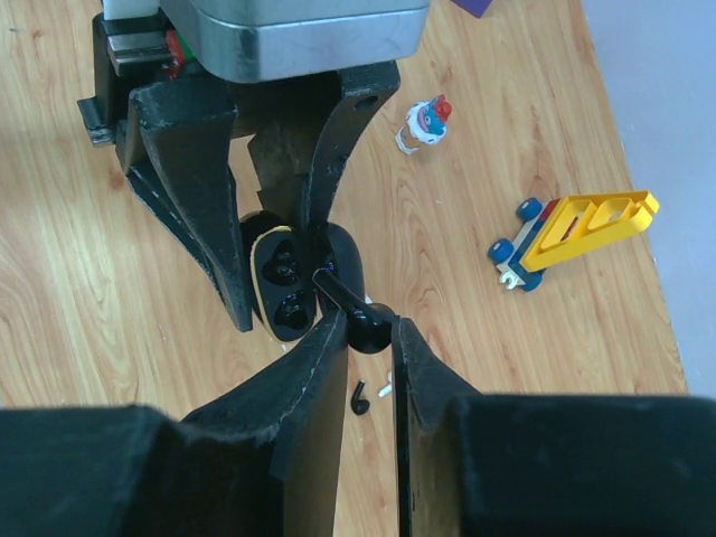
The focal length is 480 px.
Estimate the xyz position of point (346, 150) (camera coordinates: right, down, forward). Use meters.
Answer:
(-0.004, -0.041, 0.166)

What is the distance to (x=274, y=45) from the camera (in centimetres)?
7.4

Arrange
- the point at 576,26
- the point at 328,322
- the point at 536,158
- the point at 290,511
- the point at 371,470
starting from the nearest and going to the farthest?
the point at 290,511 < the point at 328,322 < the point at 371,470 < the point at 536,158 < the point at 576,26

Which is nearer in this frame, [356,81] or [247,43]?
[247,43]

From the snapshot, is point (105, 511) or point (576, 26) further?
point (576, 26)

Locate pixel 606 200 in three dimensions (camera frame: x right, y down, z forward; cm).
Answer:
(22.9, -6.2, 42.5)

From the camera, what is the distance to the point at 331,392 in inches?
4.14

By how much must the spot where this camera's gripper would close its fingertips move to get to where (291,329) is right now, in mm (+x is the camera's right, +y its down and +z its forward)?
(-30, 7, 46)

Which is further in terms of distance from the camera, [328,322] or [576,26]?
[576,26]

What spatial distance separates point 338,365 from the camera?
0.12 meters

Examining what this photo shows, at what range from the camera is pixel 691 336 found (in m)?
0.58

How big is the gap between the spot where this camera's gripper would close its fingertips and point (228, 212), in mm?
58

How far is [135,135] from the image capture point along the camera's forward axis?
0.14 metres

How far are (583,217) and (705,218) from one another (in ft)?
0.71

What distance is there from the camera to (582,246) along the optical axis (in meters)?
0.42

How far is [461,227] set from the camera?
51.5 centimetres

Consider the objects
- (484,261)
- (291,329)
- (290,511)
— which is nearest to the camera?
(290,511)

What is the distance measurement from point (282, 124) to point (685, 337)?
2.075 ft

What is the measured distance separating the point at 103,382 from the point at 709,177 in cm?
64.4

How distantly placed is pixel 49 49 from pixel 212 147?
1.241 ft

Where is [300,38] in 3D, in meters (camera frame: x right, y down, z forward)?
(-0.009, -0.036, 0.075)

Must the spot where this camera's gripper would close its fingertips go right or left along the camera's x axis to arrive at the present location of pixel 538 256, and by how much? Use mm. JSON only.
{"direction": "right", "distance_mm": 172}

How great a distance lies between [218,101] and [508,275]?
0.43 meters

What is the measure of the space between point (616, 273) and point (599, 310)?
57 millimetres

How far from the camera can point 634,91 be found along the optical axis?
0.57 m

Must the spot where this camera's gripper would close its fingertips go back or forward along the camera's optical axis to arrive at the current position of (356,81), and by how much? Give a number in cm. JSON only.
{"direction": "back", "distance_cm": 1.8}

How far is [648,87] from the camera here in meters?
0.56
